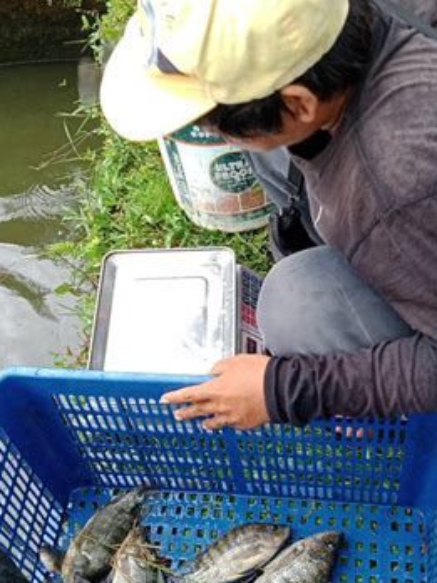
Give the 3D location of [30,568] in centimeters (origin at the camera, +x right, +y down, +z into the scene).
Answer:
(-62, 92, 235)

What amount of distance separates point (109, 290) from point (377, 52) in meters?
1.45

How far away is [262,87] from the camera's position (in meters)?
1.59

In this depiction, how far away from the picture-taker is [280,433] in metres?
2.24

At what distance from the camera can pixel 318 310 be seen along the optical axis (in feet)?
6.86

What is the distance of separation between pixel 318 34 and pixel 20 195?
3331 millimetres

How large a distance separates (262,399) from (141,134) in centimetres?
74

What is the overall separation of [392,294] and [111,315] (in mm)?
1316

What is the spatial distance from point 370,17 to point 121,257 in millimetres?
1454

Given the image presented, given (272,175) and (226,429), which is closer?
(226,429)

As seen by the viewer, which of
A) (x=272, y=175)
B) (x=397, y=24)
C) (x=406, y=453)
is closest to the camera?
(x=397, y=24)

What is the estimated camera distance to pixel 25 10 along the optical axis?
17.8ft

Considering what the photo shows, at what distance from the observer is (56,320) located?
3.86m

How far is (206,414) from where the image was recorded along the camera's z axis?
2.10m

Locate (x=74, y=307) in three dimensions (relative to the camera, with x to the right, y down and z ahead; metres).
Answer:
(-0.76, 0.09, 3.89)

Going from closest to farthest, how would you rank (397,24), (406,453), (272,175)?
(397,24)
(406,453)
(272,175)

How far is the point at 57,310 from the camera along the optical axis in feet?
12.8

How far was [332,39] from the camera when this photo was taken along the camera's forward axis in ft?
5.15

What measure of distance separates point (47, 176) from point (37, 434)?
2.62 meters

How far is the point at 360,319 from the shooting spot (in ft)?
6.68

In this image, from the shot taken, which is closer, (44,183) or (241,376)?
(241,376)

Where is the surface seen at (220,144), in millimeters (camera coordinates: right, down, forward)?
(7, -533, 2756)

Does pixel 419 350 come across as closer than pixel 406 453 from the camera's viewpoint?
Yes
